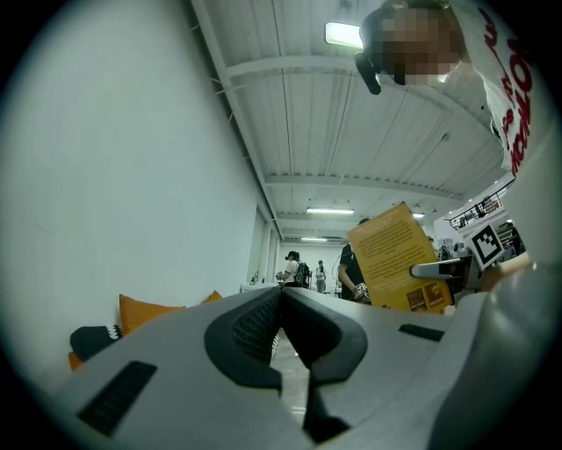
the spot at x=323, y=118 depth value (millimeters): 1466
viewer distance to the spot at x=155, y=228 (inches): 26
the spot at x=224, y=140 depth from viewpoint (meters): 1.39
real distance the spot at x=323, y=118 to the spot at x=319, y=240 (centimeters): 407
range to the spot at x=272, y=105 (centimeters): 137
